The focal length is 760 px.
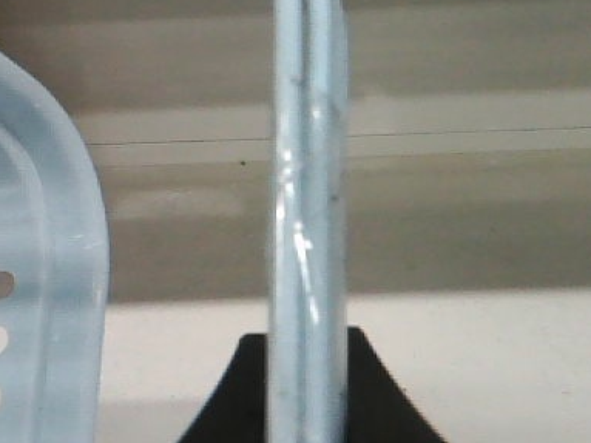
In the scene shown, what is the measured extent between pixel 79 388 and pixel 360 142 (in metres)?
0.420

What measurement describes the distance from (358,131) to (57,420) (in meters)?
0.434

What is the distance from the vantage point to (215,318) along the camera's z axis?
0.455m

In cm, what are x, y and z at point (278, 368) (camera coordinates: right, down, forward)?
(-0.2, 1.7, 9.1)

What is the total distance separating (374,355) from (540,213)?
471mm

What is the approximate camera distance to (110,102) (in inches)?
25.15

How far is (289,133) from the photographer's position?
99 mm

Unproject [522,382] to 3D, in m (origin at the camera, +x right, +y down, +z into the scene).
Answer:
(0.116, 0.082, 0.394)

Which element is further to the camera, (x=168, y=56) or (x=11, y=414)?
(x=168, y=56)

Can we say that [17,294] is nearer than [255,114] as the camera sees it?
Yes

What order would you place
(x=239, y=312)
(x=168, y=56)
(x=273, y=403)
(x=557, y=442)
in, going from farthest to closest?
(x=168, y=56)
(x=239, y=312)
(x=557, y=442)
(x=273, y=403)

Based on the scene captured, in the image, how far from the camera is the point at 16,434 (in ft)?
0.710

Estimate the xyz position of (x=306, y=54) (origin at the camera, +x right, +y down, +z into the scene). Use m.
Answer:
(0.001, -0.022, 0.101)

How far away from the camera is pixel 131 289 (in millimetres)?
485

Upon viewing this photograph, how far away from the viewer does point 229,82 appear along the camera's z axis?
24.62 inches

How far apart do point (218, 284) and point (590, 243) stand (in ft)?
0.816

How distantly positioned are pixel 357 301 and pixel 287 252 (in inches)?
14.53

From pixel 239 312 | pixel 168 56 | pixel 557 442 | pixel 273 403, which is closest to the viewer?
pixel 273 403

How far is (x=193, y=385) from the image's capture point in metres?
0.408

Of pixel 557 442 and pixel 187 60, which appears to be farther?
pixel 187 60

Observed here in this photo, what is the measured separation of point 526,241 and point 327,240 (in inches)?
17.50

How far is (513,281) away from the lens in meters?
0.471

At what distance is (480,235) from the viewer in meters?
0.522
